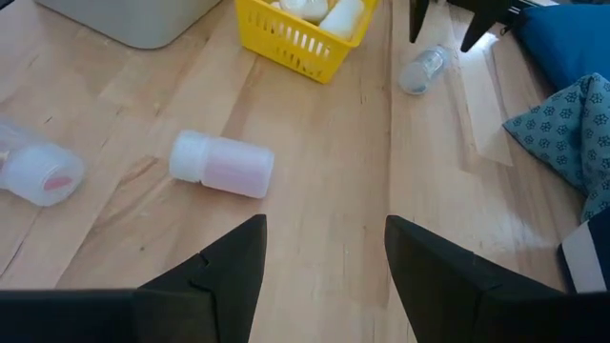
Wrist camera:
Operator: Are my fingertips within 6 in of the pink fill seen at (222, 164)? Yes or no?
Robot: yes
